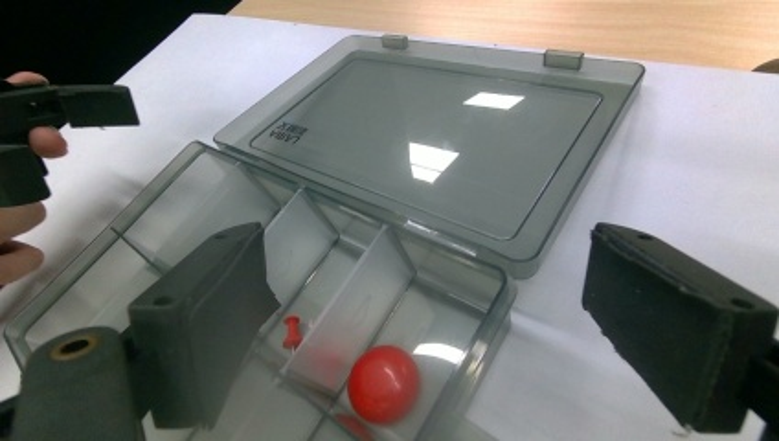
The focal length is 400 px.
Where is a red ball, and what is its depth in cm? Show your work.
Position in the image: (383, 386)
Edges: (348, 384), (417, 384)
Size in the image = 417 - 348 = 69 px
Real size ≈ 2.6 cm
Distance = focal length * real size / size in the image = 400 * 2.6 / 69 = 15.1 cm
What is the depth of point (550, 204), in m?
0.176
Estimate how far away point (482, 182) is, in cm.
19.5
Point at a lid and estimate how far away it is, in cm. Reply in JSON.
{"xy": [451, 133], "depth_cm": 22.0}
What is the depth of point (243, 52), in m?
0.366
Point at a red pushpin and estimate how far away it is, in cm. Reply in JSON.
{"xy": [293, 320], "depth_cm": 18.1}
